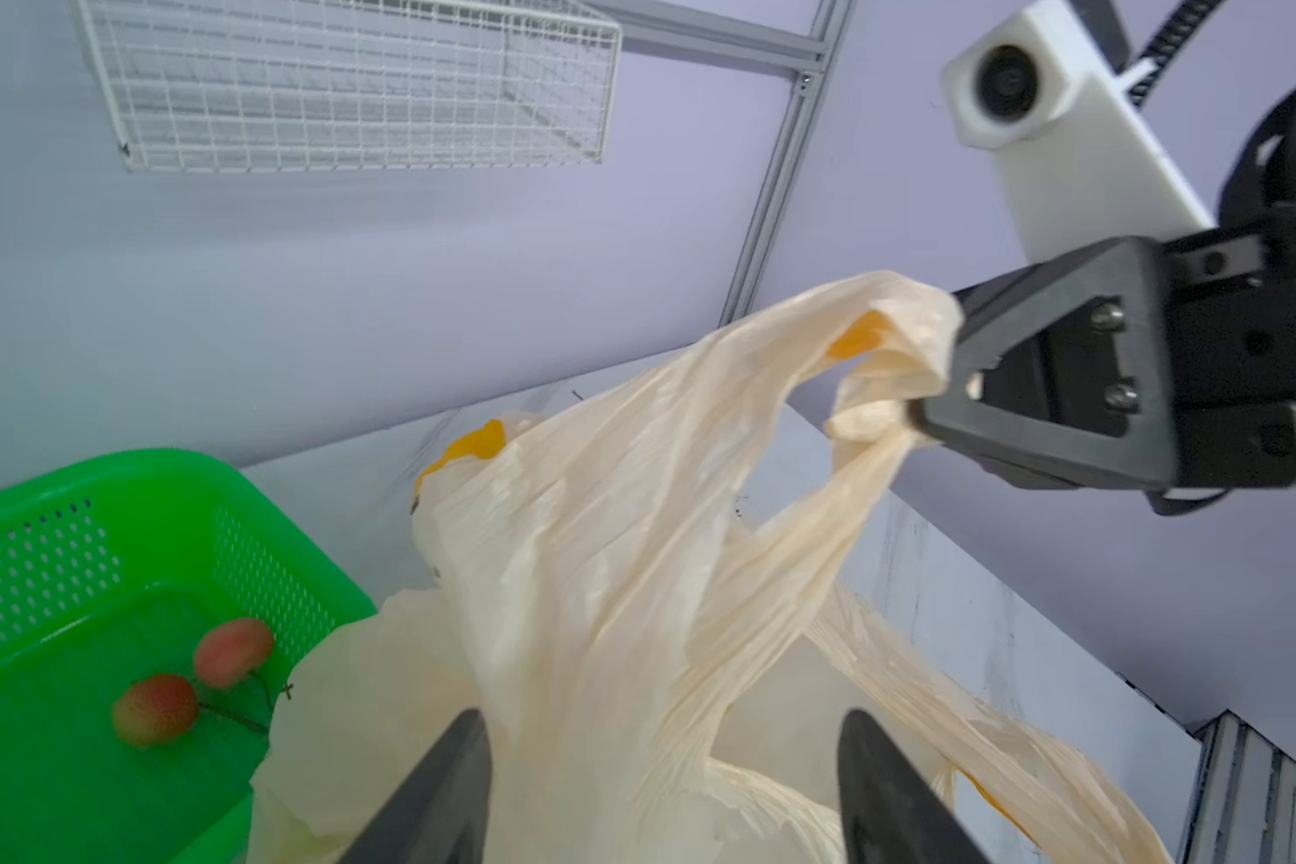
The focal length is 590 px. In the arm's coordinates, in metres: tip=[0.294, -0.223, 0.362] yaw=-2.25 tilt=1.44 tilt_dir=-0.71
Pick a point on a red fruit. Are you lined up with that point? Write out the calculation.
Red fruit: pixel (157, 709)
Where the gripper would land if lowered vertically: below the image
Offset right in the image ≈ -0.239 m
Offset up in the image ≈ 0.149 m
Image right, in the arm's axes = (cos(yaw), sin(yaw)) = (cos(-2.25), sin(-2.25)) = (-0.628, -0.778)
Image up, in the arm's axes = (-sin(yaw), cos(yaw)) = (0.778, -0.628)
Move = offset right × image right + offset up × image up = -0.239 × (-0.628, -0.778) + 0.149 × (0.778, -0.628) = (0.266, 0.092) m
Goal = tip + move = (0.294, -0.223) + (0.266, 0.092) = (0.560, -0.131) m
Length of the move = √(0.266² + 0.092²) = 0.281 m
Lined up (within 0.02 m)? 0.281 ≥ 0.02, so no
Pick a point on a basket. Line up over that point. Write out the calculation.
Basket: pixel (30, 829)
Where the gripper would land if lowered vertically: below the image
Offset right in the image ≈ -0.279 m
Offset up in the image ≈ 0.100 m
Image right, in the arm's axes = (cos(yaw), sin(yaw)) = (cos(-2.25), sin(-2.25)) = (-0.628, -0.778)
Image up, in the arm's axes = (-sin(yaw), cos(yaw)) = (0.778, -0.628)
Move = offset right × image right + offset up × image up = -0.279 × (-0.628, -0.778) + 0.100 × (0.778, -0.628) = (0.253, 0.154) m
Goal = tip + move = (0.294, -0.223) + (0.253, 0.154) = (0.547, -0.069) m
Length of the move = √(0.253² + 0.154²) = 0.296 m
Lined up to begin with (within 0.02 m)? 0.296 ≥ 0.02, so no
